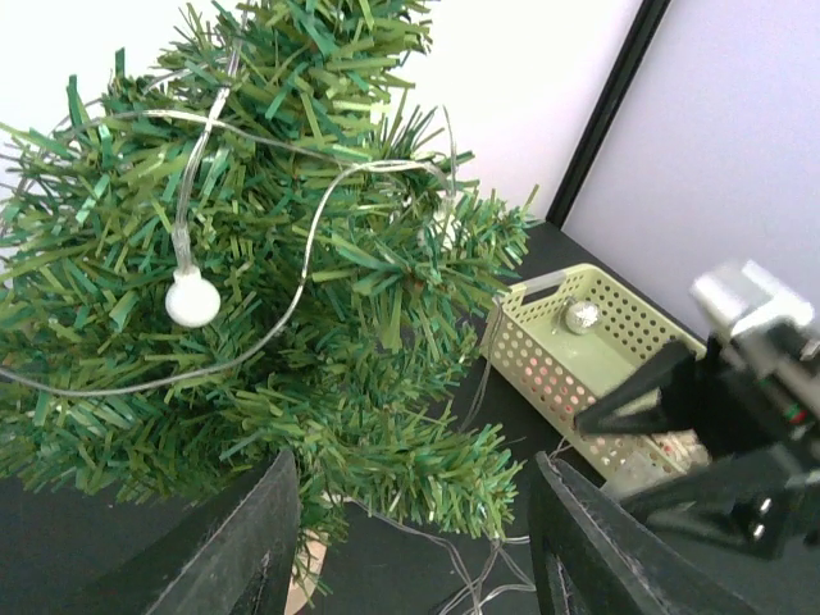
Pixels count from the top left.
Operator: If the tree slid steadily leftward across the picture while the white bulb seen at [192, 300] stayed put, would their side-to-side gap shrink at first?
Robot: yes
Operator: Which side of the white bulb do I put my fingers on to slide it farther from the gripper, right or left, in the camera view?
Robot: right
